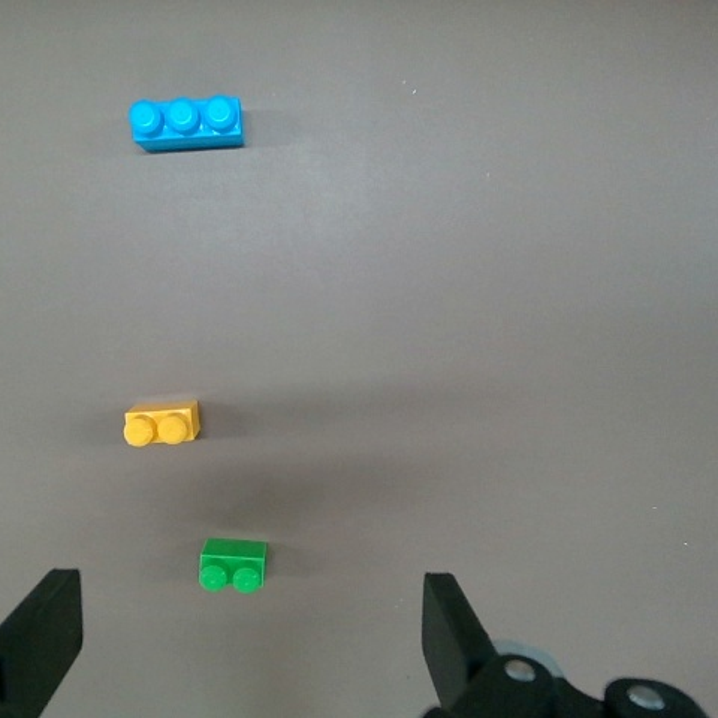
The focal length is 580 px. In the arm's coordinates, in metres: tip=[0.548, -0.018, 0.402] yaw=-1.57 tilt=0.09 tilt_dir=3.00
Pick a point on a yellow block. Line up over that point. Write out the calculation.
Yellow block: at (172, 422)
Going straight down, the gripper lands at: (287, 354)
Gap right in the picture ≈ -0.105 m
Gap up in the picture ≈ -0.055 m
Picture right, in the arm's axes = (cos(yaw), sin(yaw)) = (cos(-1.57), sin(-1.57)) = (0.001, -1.000)
Picture up, in the arm's axes = (-sin(yaw), cos(yaw)) = (1.000, 0.001)
Move = gap right · picture right + gap up · picture up = -0.105 · (0.001, -1.000) + (-0.055) · (1.000, 0.001) = (-0.055, 0.105) m
Goal = tip + move = (0.548, -0.018) + (-0.055, 0.105) = (0.493, 0.087) m
Distance to move = √((-0.055)² + 0.105²) = 0.119 m
Lined up to begin with (within 0.02 m)? 0.119 ≥ 0.02, so no
